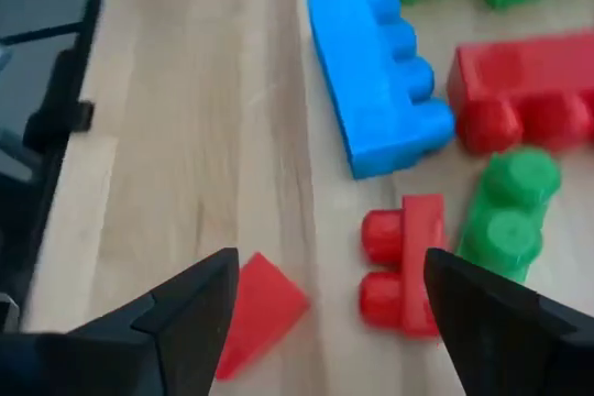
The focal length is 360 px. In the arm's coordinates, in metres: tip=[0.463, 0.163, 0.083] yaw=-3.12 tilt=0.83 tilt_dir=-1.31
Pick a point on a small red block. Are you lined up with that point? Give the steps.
Small red block: pixel (272, 304)
Going straight down, the gripper lands at: (355, 294)
Offset right in the picture ~ -0.036 m
Offset up in the picture ~ -0.004 m
Picture right, in the arm's axes = (cos(yaw), sin(yaw)) = (cos(-3.12), sin(-3.12)) = (-1.000, -0.022)
Picture up, in the arm's axes = (-sin(yaw), cos(yaw)) = (0.022, -1.000)
Move = offset right * picture right + offset up * picture up = -0.036 * (-1.000, -0.022) + (-0.004) * (0.022, -1.000) = (0.036, 0.005) m
New position = tip + move = (0.463, 0.163) + (0.036, 0.005) = (0.499, 0.168) m
Length of the move = sqrt(0.036**2 + 0.005**2) = 0.036 m
Lined up (within 0.02 m)? 0.036 >= 0.02, so no
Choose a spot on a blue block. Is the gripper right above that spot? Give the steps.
Blue block: pixel (397, 122)
Going straight down, the gripper lands at: (355, 294)
Offset right in the picture ~ 0.029 m
Offset up in the picture ~ 0.083 m
Picture right, in the arm's axes = (cos(yaw), sin(yaw)) = (cos(-3.12), sin(-3.12)) = (-1.000, -0.022)
Picture up, in the arm's axes = (-sin(yaw), cos(yaw)) = (0.022, -1.000)
Move = offset right * picture right + offset up * picture up = 0.029 * (-1.000, -0.022) + 0.083 * (0.022, -1.000) = (-0.027, -0.084) m
New position = tip + move = (0.463, 0.163) + (-0.027, -0.084) = (0.436, 0.079) m
Length of the move = sqrt((-0.027)**2 + (-0.084)**2) = 0.088 m
Lined up (within 0.02 m)? 0.088 >= 0.02, so no
